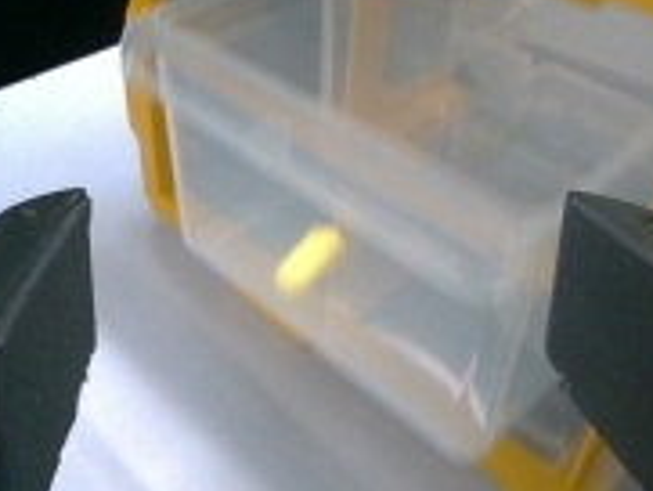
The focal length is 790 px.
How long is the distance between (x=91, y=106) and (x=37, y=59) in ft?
2.415

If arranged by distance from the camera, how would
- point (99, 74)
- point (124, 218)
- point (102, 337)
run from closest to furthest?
point (102, 337) < point (124, 218) < point (99, 74)

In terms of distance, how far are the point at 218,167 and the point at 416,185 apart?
72 millimetres

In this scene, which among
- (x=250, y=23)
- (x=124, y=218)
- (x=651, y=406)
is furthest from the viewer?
(x=124, y=218)

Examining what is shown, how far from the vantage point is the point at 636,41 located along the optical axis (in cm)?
20.3

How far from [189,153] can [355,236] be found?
0.196 ft

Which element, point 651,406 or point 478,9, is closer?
point 651,406

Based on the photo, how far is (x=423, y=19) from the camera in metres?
0.231

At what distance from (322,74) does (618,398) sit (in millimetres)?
179

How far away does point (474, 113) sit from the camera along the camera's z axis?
238 millimetres

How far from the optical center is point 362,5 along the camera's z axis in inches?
9.26

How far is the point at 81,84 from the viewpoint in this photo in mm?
539

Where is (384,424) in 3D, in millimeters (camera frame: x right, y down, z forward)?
(24, 77, 348)

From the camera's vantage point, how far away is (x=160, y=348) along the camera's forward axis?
371mm

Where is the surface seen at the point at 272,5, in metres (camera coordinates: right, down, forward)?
(-0.016, -0.070, 0.224)

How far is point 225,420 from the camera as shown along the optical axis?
34.3 cm

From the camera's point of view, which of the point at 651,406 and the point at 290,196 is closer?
the point at 651,406

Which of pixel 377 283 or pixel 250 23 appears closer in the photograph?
pixel 377 283

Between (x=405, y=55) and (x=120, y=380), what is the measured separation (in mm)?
205

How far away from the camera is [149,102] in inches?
14.89

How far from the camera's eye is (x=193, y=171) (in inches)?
8.51

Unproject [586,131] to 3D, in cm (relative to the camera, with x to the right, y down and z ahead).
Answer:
(7.0, -3.1, 22.1)
